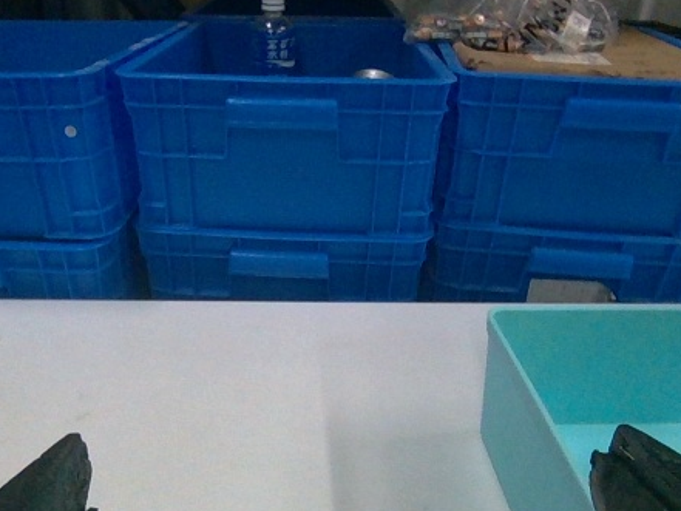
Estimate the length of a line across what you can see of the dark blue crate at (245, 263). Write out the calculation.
Actual size ~ 29.3 cm
Opposite edges: (148, 261), (421, 269)
Apparent size = sqrt((421 - 148)**2 + (269 - 261)**2) = 273 px
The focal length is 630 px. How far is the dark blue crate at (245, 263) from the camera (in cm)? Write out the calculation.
Depth = focal length * actual size / apparent size = 630 * 29.3 / 273 = 67.6 cm
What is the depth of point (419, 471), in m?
0.431
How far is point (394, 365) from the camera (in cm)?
53.9
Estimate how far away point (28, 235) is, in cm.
61.9
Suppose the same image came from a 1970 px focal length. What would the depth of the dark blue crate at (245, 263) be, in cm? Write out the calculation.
Depth = focal length * actual size / apparent size = 1970 * 29.3 / 273 = 211.4 cm
